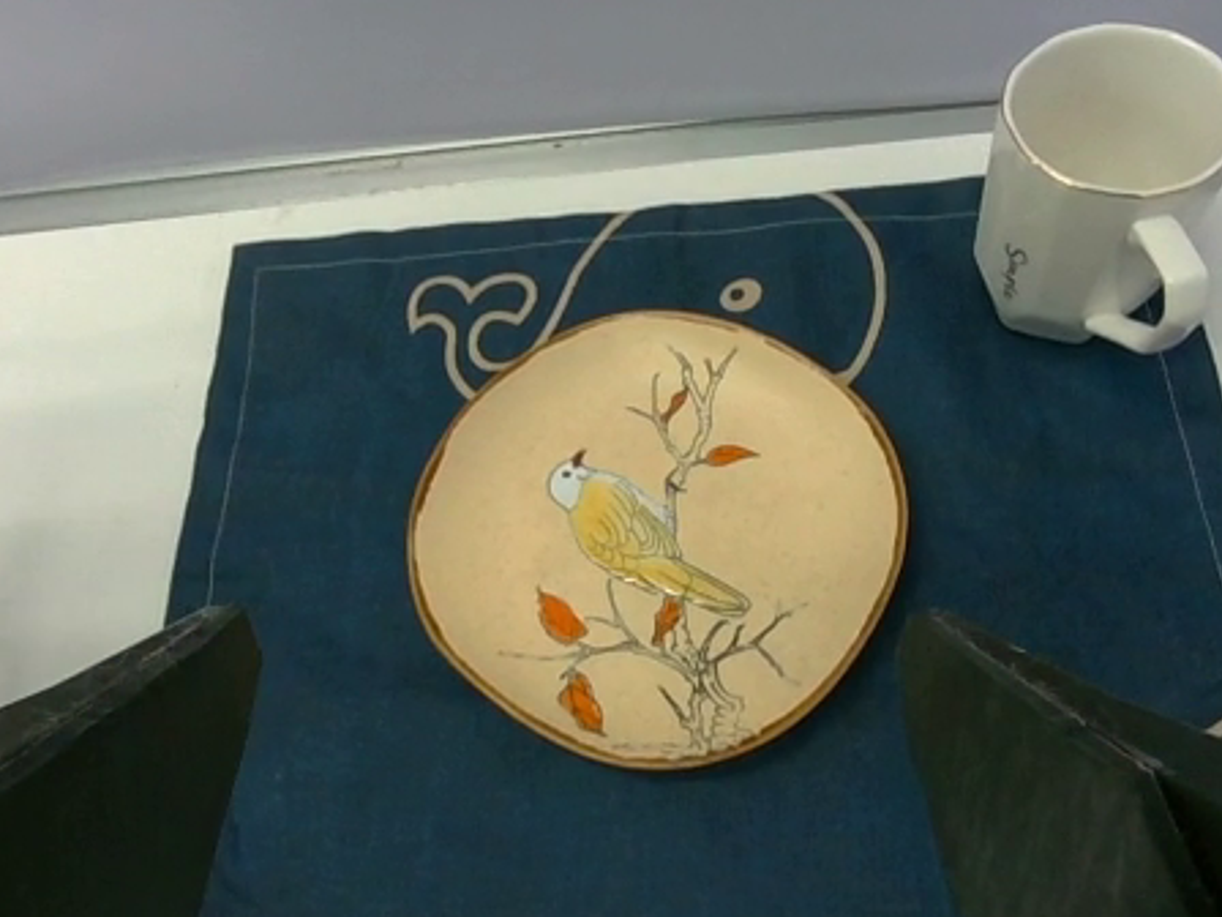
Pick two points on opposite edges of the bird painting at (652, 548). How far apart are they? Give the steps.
Physical size: about 10.0 cm
Edge pixels: (548, 482), (743, 607)
Size in pixels = sqrt((743 - 548)^2 + (607 - 482)^2) = 232 px
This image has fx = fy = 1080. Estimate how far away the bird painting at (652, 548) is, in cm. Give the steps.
Depth = focal length * physical size / size in pixels = 1080 * 10.0 / 232 = 46.6 cm
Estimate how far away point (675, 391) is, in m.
0.477
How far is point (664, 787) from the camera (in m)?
0.408
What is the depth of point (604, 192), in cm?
55.0
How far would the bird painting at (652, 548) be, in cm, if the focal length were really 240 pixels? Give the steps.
Depth = focal length * physical size / size in pixels = 240 * 10.0 / 232 = 10.3 cm
